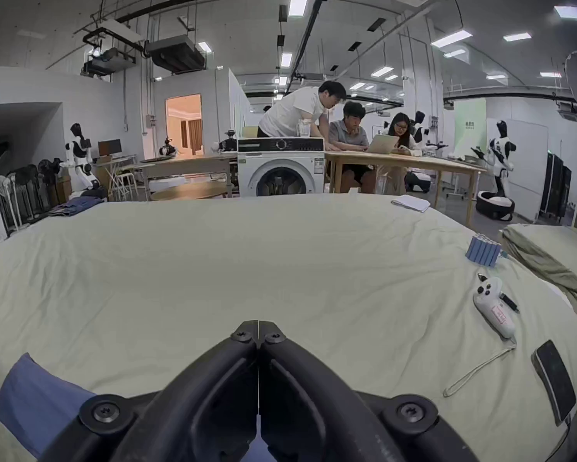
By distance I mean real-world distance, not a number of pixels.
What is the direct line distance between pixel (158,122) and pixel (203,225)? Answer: 6.59 m.
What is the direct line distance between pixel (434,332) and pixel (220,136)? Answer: 6.49 m.
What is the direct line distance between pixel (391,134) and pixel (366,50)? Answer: 6.29 m.
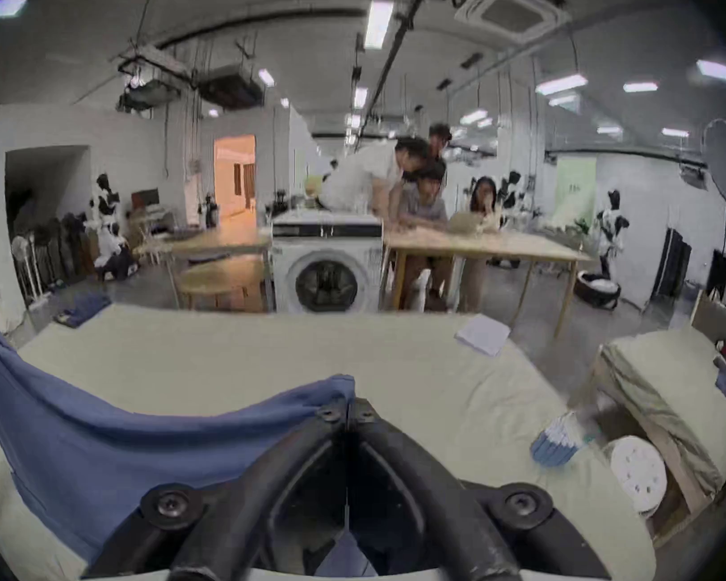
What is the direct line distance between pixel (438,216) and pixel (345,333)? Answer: 1.64 m.
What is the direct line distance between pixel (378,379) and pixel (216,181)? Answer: 6.72 m.
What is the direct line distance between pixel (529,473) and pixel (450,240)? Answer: 1.36 m.
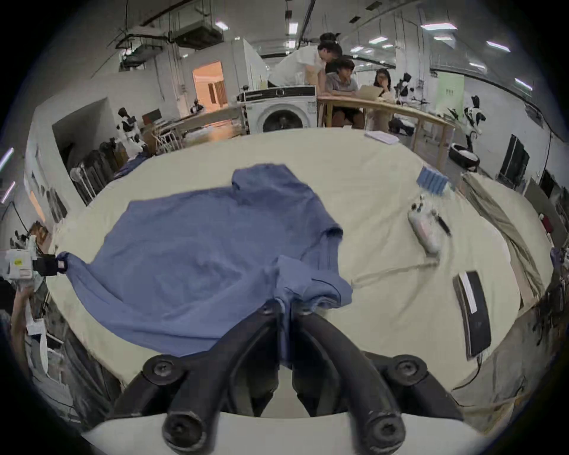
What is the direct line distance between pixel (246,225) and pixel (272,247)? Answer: 0.08 m.
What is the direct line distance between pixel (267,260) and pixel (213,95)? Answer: 6.98 m.
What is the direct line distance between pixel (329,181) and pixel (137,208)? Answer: 0.62 m.
